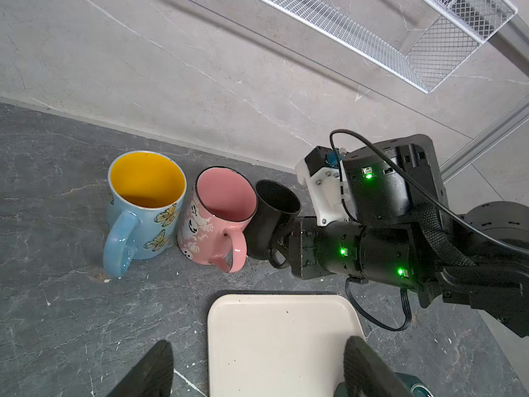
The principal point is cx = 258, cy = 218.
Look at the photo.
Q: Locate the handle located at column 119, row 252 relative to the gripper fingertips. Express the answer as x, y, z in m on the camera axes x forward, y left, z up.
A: [0.168, 0.143, 0.010]
